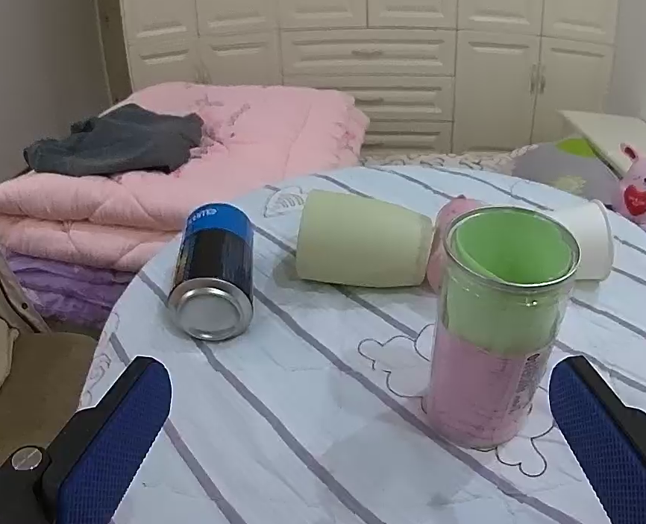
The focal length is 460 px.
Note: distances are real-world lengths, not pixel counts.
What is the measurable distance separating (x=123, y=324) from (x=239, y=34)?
1901 mm

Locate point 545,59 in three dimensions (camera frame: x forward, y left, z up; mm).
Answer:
(1771, -1008, 917)

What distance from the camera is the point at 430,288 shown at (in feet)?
1.26

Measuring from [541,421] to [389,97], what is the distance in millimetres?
1935

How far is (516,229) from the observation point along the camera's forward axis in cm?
22.2

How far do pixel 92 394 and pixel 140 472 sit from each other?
8.6cm

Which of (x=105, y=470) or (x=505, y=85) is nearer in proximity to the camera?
(x=105, y=470)

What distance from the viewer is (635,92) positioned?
156.4cm

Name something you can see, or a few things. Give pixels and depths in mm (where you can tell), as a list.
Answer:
- clear cup [497, 326]
- striped round table [292, 483]: 242 mm
- pale green cup [359, 238]: 361 mm

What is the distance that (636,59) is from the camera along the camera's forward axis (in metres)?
1.50

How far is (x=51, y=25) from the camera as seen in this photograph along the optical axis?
2514 mm

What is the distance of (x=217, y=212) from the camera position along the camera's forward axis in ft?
1.27

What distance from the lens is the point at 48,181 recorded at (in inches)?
38.43

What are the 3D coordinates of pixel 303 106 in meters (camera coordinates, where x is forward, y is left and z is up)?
(1.410, 0.067, 0.493)

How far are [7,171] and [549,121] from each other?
122.78 inches

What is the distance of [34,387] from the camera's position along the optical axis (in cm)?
66.7

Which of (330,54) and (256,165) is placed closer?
(256,165)

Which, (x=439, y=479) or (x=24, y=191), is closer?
(x=439, y=479)
